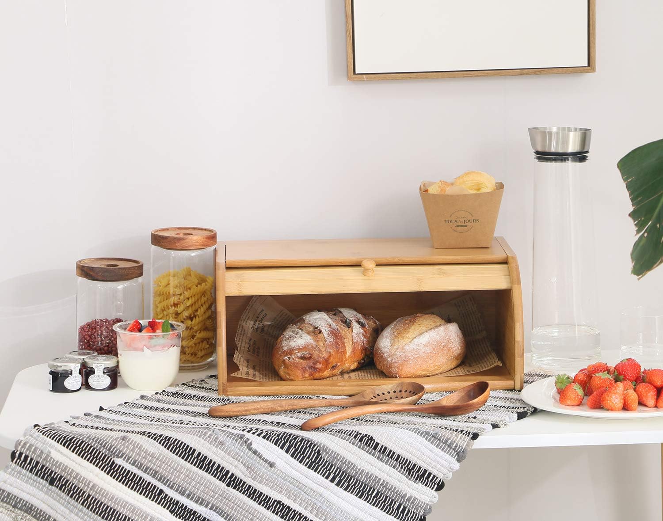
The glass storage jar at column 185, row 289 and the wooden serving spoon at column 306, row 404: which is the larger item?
the wooden serving spoon
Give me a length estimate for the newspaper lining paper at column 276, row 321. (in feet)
1.1 ft
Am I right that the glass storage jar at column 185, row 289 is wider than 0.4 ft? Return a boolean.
false
